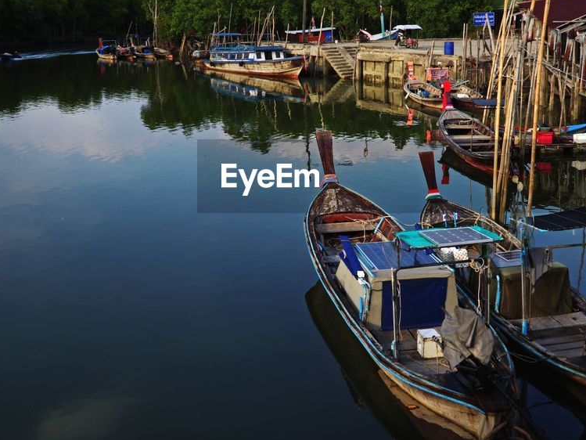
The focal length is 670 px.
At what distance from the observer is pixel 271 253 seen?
20.8 meters

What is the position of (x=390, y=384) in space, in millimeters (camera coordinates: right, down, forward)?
(1836, 3072, 12795)

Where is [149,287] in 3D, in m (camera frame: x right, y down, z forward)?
(-3.82, 1.80, 18.69)

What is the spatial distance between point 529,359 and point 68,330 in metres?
10.4

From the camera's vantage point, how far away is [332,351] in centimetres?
1506

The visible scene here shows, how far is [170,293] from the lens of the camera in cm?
1828

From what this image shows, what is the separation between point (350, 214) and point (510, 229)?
4610 mm

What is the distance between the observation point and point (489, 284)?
12.7 meters

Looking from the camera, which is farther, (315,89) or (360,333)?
(315,89)

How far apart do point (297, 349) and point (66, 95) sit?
50520mm

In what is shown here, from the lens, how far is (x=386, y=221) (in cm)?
1748

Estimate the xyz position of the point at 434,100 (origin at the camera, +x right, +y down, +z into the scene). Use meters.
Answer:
(9.59, -8.08, 44.69)

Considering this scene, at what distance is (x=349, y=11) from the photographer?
75.9 m

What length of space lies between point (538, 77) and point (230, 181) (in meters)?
15.5

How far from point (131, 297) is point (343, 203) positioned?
6291 mm

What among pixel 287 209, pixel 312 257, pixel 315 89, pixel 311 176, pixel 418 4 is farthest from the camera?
pixel 418 4

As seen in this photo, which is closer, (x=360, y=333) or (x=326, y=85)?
(x=360, y=333)

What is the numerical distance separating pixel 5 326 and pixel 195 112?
112ft

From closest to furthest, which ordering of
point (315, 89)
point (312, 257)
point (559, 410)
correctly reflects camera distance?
point (559, 410), point (312, 257), point (315, 89)

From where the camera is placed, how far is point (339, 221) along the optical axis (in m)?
19.0

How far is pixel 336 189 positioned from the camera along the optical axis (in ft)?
65.1

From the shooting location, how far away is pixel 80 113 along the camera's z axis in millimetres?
49720

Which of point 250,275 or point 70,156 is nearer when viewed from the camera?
point 250,275
